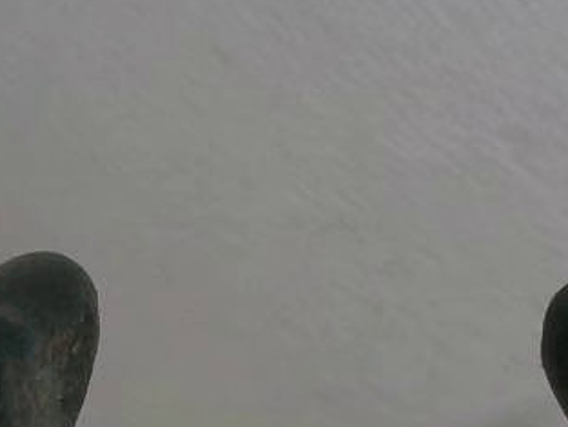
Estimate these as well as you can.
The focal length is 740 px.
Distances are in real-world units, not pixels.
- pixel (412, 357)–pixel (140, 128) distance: 15.9 cm
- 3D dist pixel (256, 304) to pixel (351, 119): 11.0 cm
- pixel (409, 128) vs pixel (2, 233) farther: pixel (2, 233)
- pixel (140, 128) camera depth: 30.8 cm
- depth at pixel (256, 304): 34.8 cm
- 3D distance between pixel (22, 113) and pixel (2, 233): 7.6 cm
